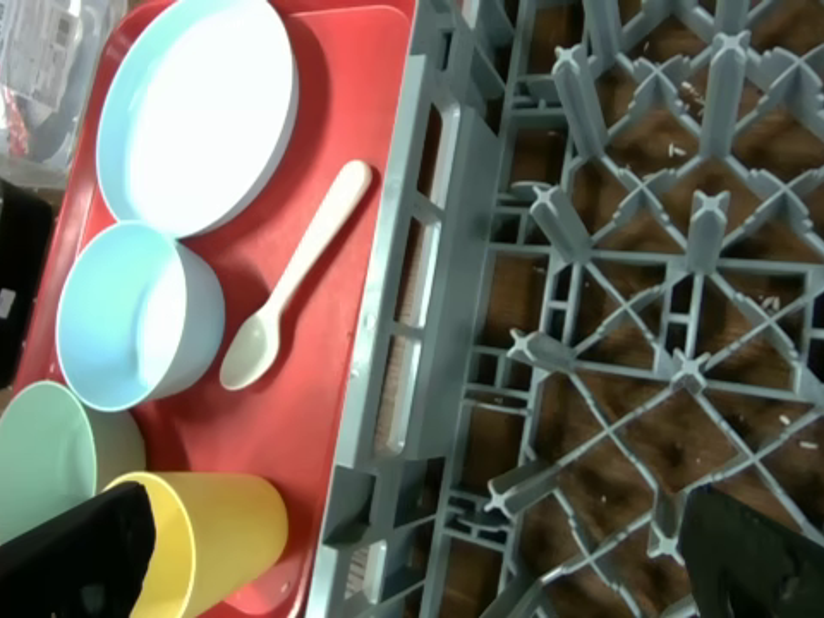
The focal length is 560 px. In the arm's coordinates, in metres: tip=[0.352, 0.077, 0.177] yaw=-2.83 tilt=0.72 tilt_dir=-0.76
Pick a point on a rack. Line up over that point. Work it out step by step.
Rack: at (697, 258)
Where the gripper would land: (569, 448)
Error right in the picture ≈ 0.058 m
Error up in the picture ≈ 0.077 m
Picture right, in the arm's axes = (cos(yaw), sin(yaw)) = (cos(-2.83), sin(-2.83)) = (-0.952, -0.307)
Picture up, in the arm's axes = (-sin(yaw), cos(yaw)) = (0.307, -0.952)
Move = error right × picture right + error up × picture up = 0.058 × (-0.952, -0.307) + 0.077 × (0.307, -0.952) = (-0.032, -0.091) m
New position = tip + move = (0.352, 0.077) + (-0.032, -0.091) = (0.320, -0.014) m
Length of the move = √((-0.032)² + (-0.091)²) = 0.096 m
Lined up before the move (within 0.02 m)? 0.096 ≥ 0.02, so no
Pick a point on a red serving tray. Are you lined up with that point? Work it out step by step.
Red serving tray: at (371, 50)
Where the gripper would land: (569, 448)
Error right in the picture ≈ -0.110 m
Error up in the picture ≈ 0.239 m
Picture right, in the arm's axes = (cos(yaw), sin(yaw)) = (cos(-2.83), sin(-2.83)) = (-0.952, -0.307)
Picture up, in the arm's axes = (-sin(yaw), cos(yaw)) = (0.307, -0.952)
Move = error right × picture right + error up × picture up = -0.110 × (-0.952, -0.307) + 0.239 × (0.307, -0.952) = (0.178, -0.194) m
New position = tip + move = (0.352, 0.077) + (0.178, -0.194) = (0.530, -0.117) m
Length of the move = √(0.178² + (-0.194)²) = 0.263 m
Lined up (within 0.02 m)? 0.263 ≥ 0.02, so no
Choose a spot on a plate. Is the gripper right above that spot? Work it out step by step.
Plate: at (199, 112)
Where the gripper would land: (569, 448)
Error right in the picture ≈ -0.252 m
Error up in the picture ≈ 0.229 m
Picture right, in the arm's axes = (cos(yaw), sin(yaw)) = (cos(-2.83), sin(-2.83)) = (-0.952, -0.307)
Picture up, in the arm's axes = (-sin(yaw), cos(yaw)) = (0.307, -0.952)
Move = error right × picture right + error up × picture up = -0.252 × (-0.952, -0.307) + 0.229 × (0.307, -0.952) = (0.310, -0.141) m
New position = tip + move = (0.352, 0.077) + (0.310, -0.141) = (0.662, -0.064) m
Length of the move = √(0.310² + (-0.141)²) = 0.341 m
Lined up (within 0.02 m)? 0.341 ≥ 0.02, so no
